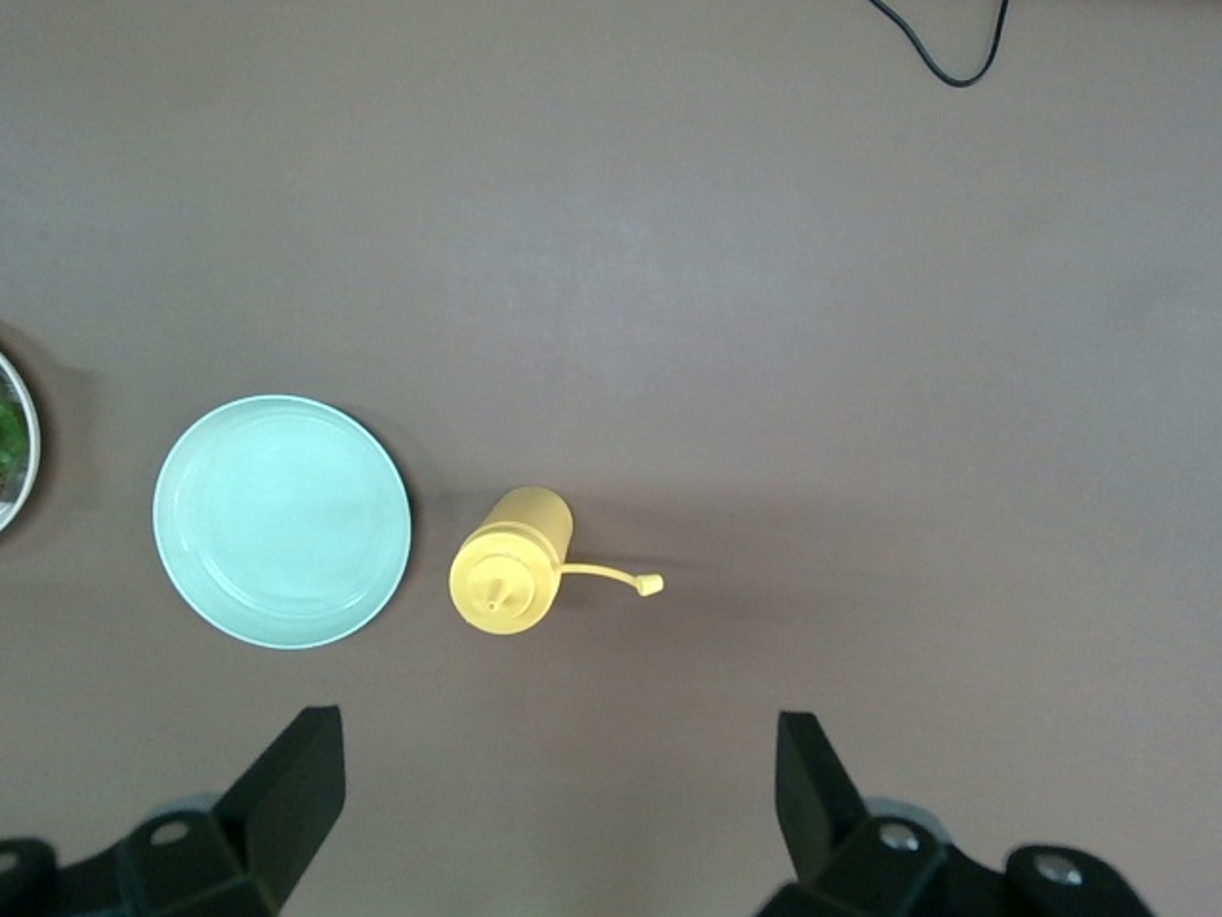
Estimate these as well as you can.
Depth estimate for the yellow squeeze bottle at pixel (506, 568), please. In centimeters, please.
41.7

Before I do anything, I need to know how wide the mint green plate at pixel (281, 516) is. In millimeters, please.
195

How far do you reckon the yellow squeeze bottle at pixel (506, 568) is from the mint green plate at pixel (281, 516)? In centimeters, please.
26.0

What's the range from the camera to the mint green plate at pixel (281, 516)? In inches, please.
22.8

